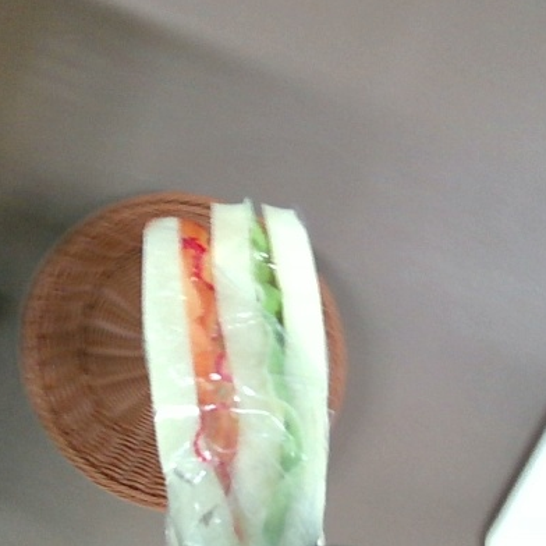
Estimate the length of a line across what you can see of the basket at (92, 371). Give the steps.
Actual size ~ 25.7 cm
Opposite edges: (84, 473), (126, 201)
Size in pixels = sqrt((126 - 84)**2 + (473 - 201)**2) = 275 px
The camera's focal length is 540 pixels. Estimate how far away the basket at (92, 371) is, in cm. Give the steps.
Depth = focal length * actual size / size in pixels = 540 * 25.7 / 275 = 50.5 cm
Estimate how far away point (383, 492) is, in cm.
56.0
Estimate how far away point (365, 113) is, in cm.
49.5
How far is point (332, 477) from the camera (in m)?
0.557
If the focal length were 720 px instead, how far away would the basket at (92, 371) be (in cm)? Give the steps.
Depth = focal length * actual size / size in pixels = 720 * 25.7 / 275 = 67.3 cm
